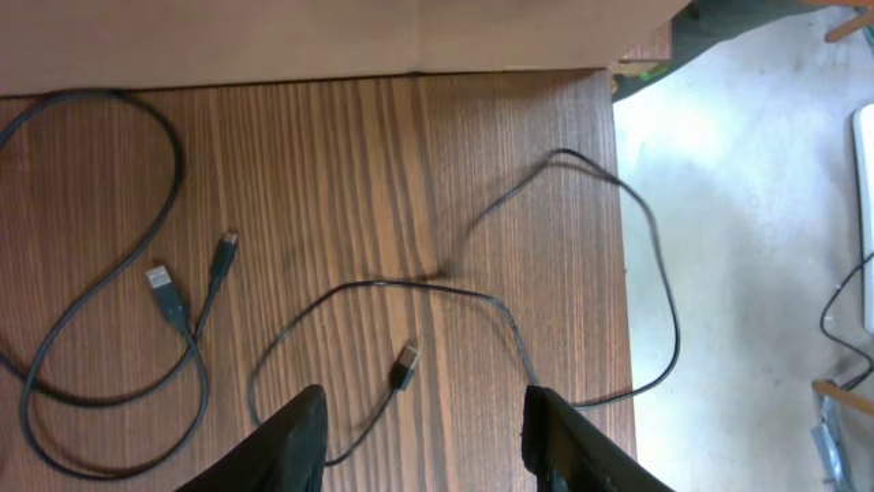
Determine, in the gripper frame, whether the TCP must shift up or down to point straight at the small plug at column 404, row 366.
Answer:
For pointing at the small plug at column 404, row 366, the required vertical shift in the gripper's frame is down.
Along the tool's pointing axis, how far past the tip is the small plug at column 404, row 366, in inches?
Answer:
The small plug at column 404, row 366 is 7.0 in ahead.
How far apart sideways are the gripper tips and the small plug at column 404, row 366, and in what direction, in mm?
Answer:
21 mm left to line up with the small plug at column 404, row 366.
